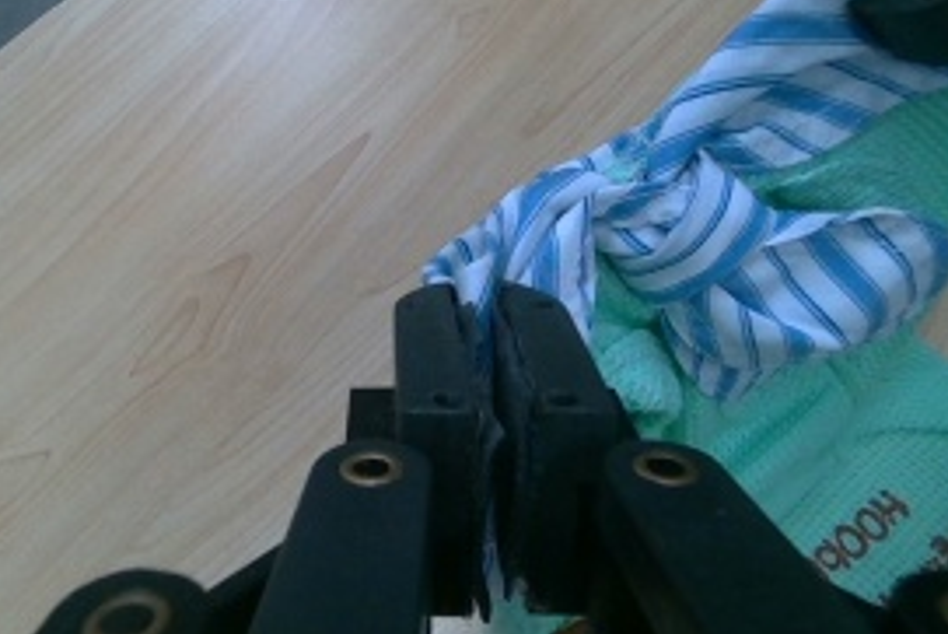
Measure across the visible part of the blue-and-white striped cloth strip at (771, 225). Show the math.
Real size ≈ 4.7 cm
Opposite edges: (672, 95), (861, 343)
Apparent size = √((861 - 672)² + (343 - 95)²) = 312 px
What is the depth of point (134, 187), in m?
0.309
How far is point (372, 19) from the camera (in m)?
0.336
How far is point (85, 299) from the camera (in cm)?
28.7
